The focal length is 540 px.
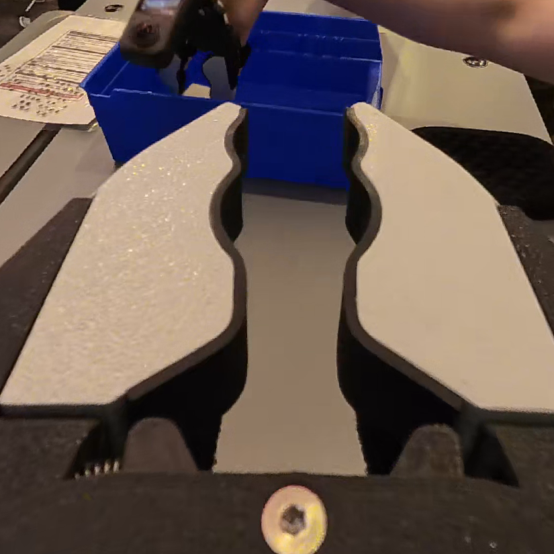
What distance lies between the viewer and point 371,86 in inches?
24.68

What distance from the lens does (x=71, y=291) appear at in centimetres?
8.1

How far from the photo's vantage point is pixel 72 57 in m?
0.731

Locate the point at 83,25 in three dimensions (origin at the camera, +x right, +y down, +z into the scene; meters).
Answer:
(-0.307, -0.403, 0.797)

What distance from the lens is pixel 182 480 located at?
2.34 inches

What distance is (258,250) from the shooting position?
50.5 centimetres

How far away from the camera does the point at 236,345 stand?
0.254 ft

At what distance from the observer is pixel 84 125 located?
62.6 centimetres

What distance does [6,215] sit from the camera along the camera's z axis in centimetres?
53.5

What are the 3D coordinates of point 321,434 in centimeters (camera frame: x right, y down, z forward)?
(3.2, 9.7, 40.3)

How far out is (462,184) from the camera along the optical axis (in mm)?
97
